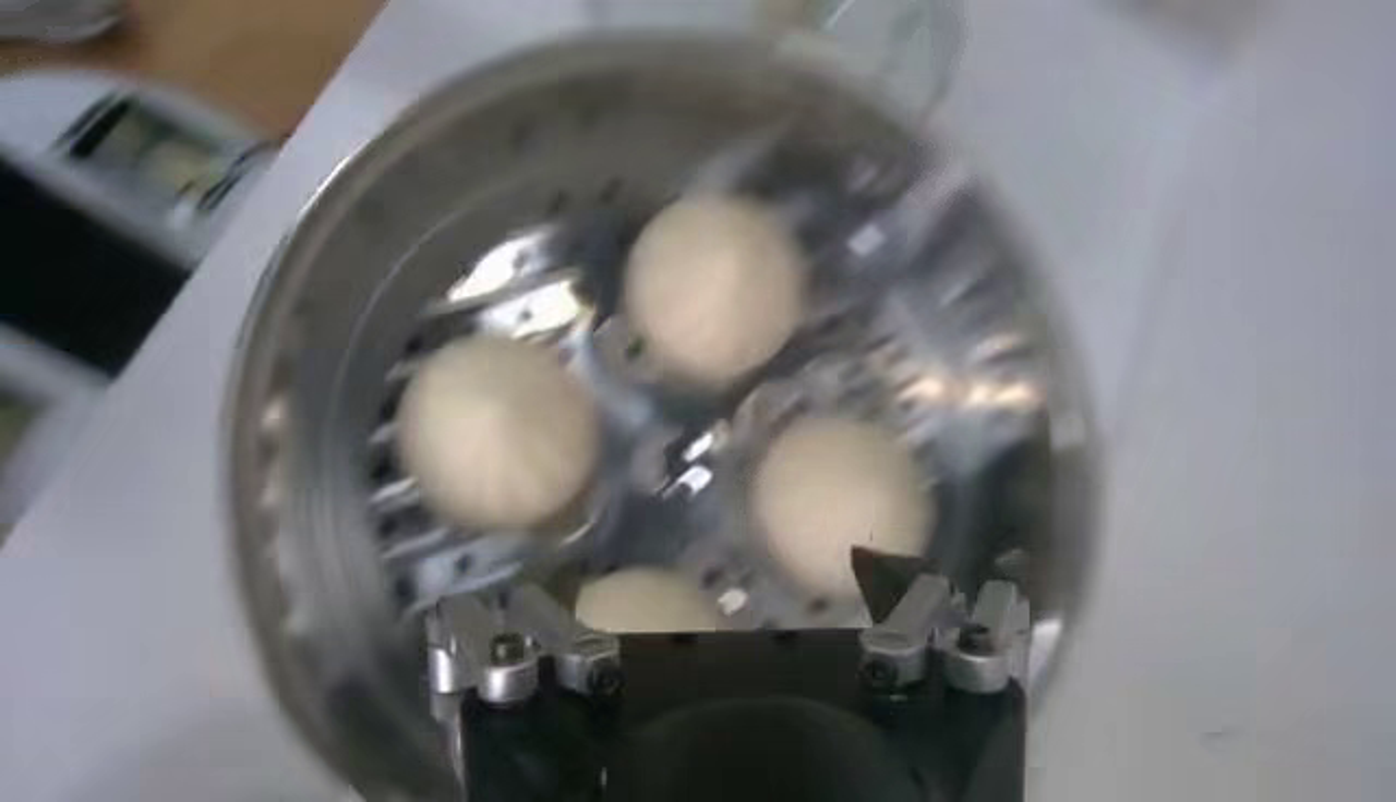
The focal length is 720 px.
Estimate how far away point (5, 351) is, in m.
0.83
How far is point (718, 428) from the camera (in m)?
0.31
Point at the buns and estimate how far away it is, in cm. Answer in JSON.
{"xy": [718, 284], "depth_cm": 26.9}
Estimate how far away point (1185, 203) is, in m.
0.59
